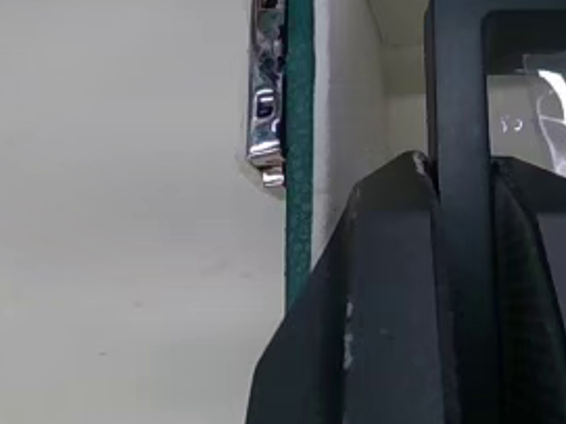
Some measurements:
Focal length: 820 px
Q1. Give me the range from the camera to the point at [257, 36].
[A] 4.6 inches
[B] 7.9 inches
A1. [A] 4.6 inches

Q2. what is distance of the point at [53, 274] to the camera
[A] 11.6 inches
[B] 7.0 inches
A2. [B] 7.0 inches

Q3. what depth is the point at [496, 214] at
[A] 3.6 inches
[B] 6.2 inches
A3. [A] 3.6 inches

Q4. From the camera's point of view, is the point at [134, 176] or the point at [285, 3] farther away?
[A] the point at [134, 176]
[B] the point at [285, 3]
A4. [A] the point at [134, 176]

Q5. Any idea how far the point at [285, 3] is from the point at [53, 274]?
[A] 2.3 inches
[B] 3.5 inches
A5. [B] 3.5 inches

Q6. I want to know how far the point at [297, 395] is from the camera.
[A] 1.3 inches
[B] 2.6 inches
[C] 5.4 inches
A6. [B] 2.6 inches

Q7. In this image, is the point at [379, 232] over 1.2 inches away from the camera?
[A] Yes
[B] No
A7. [A] Yes

